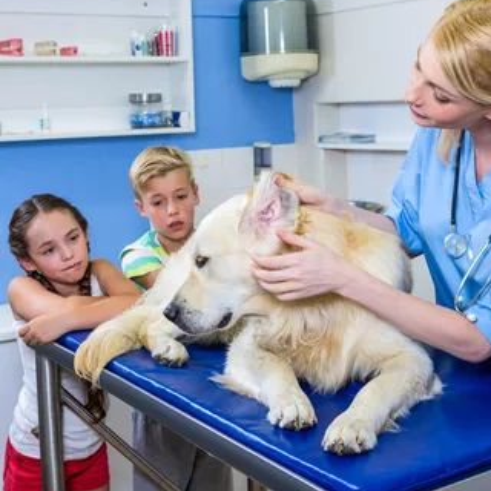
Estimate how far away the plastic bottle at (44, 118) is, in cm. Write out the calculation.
Endpoints: (44, 103), (44, 132)
Real span ≈ 10.6 cm
Apparent span = 132 − 103 = 29 px
Focal length ≈ 930 px
Depth = focal length × real span ÷ apparent span = 930 × 10.6 ÷ 29 = 339.9 cm
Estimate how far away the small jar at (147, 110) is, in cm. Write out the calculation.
Endpoints: (144, 92), (144, 129)
Real span ≈ 14.2 cm
Apparent span = 129 − 92 = 37 px
Depth = focal length × real span ÷ apparent span = 930 × 14.2 ÷ 37 = 356.9 cm
